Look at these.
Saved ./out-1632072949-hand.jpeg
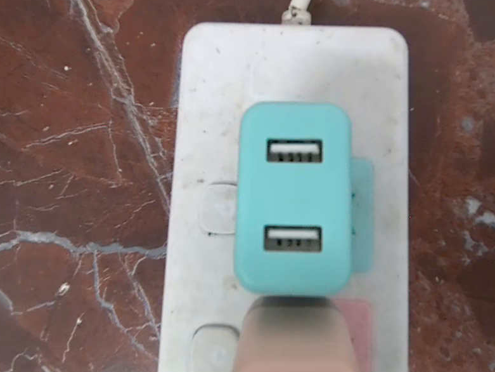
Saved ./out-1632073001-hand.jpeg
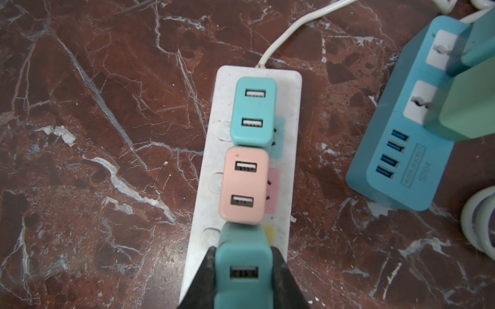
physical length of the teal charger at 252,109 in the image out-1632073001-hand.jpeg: 4.1 centimetres
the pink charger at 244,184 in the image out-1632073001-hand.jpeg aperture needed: 2.5 centimetres
